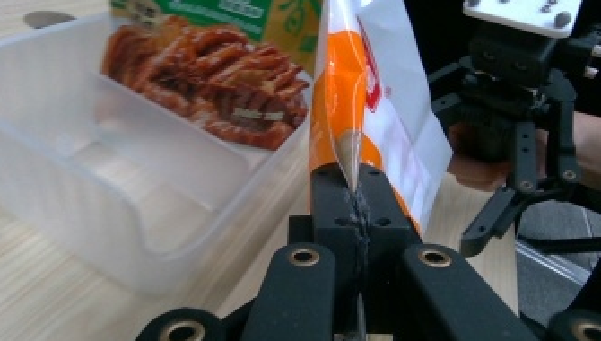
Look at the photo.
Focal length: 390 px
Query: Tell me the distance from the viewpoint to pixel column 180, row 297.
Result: 232 mm
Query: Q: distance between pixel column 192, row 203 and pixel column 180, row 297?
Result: 72 mm
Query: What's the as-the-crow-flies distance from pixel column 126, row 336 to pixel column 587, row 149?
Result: 385 mm
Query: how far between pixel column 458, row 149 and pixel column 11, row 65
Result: 291 mm
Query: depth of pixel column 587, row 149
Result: 336 mm
